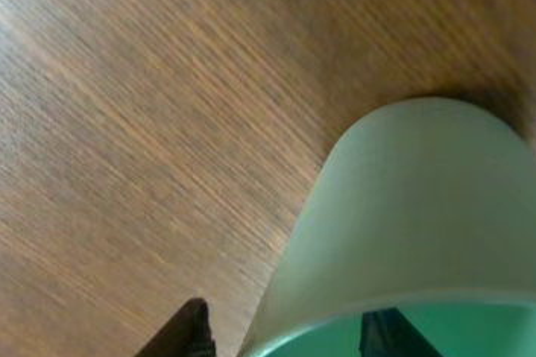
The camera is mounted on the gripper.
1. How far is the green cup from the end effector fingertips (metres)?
0.040 m.
